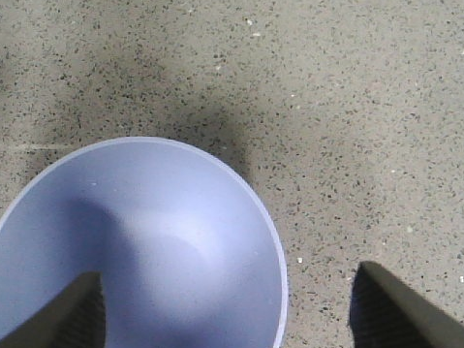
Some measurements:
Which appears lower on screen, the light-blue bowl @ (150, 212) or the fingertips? The fingertips.
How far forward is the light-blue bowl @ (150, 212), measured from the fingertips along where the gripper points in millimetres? ~170 mm.
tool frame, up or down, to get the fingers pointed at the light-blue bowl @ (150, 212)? Down.
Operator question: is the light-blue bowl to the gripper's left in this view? Yes.
